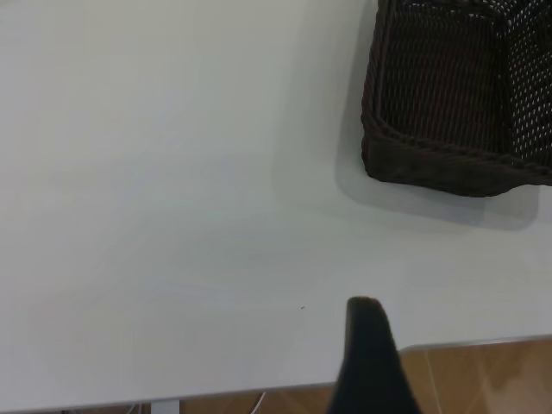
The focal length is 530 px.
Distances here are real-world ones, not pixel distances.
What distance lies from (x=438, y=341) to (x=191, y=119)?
0.33 meters

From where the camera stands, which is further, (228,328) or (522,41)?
(522,41)

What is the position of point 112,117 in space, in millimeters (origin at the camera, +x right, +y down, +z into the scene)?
(-176, -100, 554)

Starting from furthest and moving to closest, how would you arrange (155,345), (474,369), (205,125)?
1. (474,369)
2. (205,125)
3. (155,345)

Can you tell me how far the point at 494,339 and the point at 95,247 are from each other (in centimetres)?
37.0

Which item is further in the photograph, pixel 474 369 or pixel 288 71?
pixel 474 369

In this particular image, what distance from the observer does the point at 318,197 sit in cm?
52.6

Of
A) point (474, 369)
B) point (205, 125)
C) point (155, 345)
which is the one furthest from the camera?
point (474, 369)

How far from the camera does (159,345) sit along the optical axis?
455mm

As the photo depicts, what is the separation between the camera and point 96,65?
583mm

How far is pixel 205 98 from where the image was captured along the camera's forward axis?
1.874ft

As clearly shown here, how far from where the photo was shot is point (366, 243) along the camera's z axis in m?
0.51

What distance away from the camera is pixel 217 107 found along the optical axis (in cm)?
56.7

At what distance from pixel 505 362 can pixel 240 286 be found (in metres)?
1.14

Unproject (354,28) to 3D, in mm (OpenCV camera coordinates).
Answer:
(86, -218, 626)

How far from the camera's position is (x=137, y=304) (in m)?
0.47

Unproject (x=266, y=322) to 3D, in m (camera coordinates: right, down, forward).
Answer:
(-0.014, 0.097, 0.468)

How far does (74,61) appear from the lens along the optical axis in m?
0.58

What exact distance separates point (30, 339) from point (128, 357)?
84 millimetres

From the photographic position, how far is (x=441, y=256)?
0.51m

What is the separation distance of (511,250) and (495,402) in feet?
3.23

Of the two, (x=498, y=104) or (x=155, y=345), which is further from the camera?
(x=498, y=104)

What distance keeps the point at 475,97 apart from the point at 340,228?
8.79 inches
